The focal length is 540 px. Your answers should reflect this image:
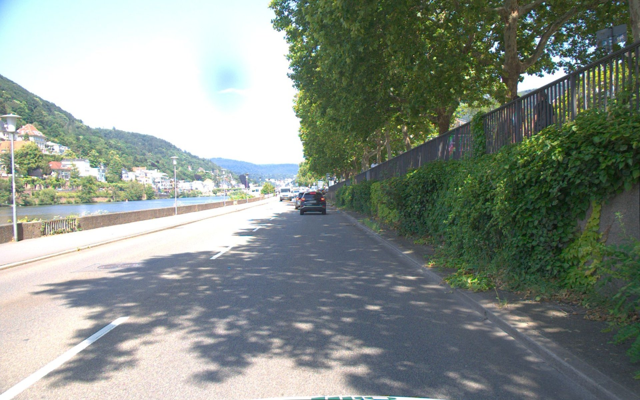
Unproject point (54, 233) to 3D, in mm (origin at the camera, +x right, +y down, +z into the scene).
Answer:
(-10295, 1325, 20468)

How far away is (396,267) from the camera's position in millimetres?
10974

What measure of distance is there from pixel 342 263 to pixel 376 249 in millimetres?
2855

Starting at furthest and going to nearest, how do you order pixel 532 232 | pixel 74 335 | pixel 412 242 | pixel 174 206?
pixel 174 206 → pixel 412 242 → pixel 532 232 → pixel 74 335

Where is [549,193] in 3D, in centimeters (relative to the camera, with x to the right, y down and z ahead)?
(267, -3, 640)

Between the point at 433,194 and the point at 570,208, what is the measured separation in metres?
6.69

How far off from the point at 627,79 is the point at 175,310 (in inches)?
241

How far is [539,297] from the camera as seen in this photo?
685 centimetres

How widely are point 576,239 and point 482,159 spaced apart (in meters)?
3.81

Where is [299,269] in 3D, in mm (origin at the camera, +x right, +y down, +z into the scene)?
(-497, 1363, 10545)

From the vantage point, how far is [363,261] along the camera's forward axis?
11.9m

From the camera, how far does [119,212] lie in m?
28.4

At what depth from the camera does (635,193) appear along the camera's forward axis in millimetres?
5847

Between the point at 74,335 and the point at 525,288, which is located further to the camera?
the point at 525,288

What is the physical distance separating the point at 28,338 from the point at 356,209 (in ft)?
104

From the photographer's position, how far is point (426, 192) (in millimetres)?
14311

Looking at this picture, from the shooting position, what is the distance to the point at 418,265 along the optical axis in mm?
10967

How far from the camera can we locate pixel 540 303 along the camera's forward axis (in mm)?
6690

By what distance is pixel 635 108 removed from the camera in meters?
6.08

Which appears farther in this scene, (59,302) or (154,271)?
(154,271)

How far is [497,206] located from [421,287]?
6.17ft

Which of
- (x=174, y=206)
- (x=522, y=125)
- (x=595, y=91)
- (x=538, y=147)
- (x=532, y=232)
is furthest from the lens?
(x=174, y=206)

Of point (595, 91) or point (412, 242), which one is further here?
point (412, 242)
